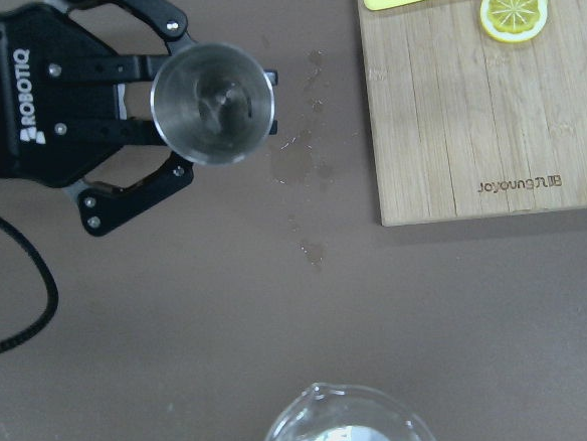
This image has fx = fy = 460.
How far apart are the jigger at (214,102) and the surface at (4,310) in real space, point to point? Roughly is fine.
Approximately 38 cm.
How far does the camera sit from the surface at (286,368)? Roughly is fine.
Approximately 41 cm.
Along the viewing direction, how far away is the jigger at (214,102)? Roughly is fine.
Approximately 20 cm.
Compute the depth of the surface at (4,310) in camera coordinates. Roughly is fine.
Approximately 46 cm.
Is it the surface at (477,283) or the surface at (204,67) that's farther from the camera?
The surface at (477,283).
What's the camera depth reading for the surface at (393,106)? Roughly is fine.
Approximately 43 cm.
Estimate how far from the lens the surface at (110,76) is. Roughly is fine.
Approximately 21 cm.
